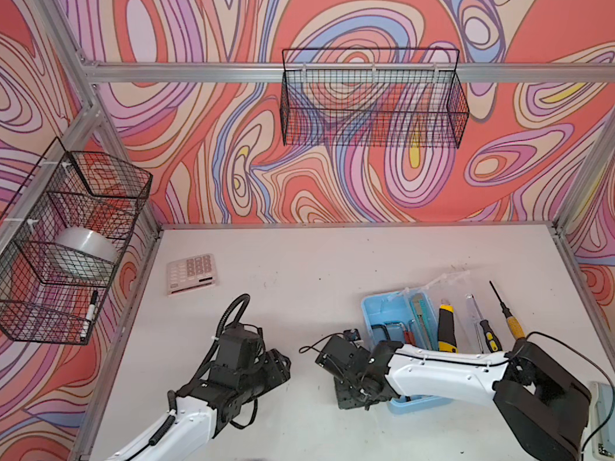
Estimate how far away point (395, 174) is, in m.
1.17
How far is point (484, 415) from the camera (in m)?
0.89
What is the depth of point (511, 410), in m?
0.48
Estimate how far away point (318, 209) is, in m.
1.25
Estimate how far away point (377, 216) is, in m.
1.27
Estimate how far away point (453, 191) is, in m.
1.20
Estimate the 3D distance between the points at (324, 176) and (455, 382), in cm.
75.5
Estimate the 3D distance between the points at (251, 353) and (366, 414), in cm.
32.4
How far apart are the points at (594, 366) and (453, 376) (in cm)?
16.9
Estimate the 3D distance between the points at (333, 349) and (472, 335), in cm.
32.5
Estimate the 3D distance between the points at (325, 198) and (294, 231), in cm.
13.8
